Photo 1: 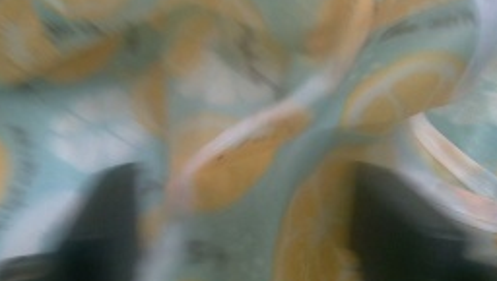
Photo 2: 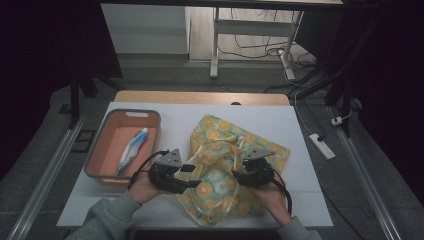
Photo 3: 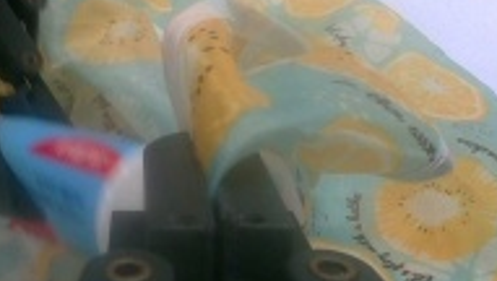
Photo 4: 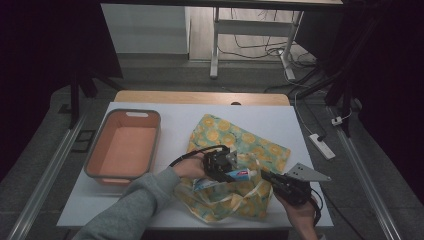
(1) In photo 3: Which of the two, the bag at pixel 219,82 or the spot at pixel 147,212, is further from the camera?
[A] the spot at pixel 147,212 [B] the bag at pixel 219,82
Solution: [B]
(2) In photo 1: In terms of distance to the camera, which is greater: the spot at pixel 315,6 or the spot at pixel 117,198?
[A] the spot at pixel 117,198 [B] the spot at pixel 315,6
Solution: [B]
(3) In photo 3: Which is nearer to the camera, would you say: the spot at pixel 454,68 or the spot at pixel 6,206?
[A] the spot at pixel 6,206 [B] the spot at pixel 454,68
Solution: [A]
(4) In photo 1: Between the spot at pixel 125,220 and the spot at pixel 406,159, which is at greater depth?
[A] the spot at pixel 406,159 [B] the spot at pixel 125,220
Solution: [A]
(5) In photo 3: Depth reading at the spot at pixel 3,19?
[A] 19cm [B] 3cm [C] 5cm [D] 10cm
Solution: [A]
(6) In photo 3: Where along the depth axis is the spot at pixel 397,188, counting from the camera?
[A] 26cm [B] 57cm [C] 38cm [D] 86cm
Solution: [A]
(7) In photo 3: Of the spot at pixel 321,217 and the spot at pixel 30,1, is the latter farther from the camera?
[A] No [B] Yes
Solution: [A]
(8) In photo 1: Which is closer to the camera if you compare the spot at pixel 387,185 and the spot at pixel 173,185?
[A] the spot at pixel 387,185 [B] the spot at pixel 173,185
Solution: [A]
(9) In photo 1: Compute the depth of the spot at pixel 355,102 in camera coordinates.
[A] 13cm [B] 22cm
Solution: [A]
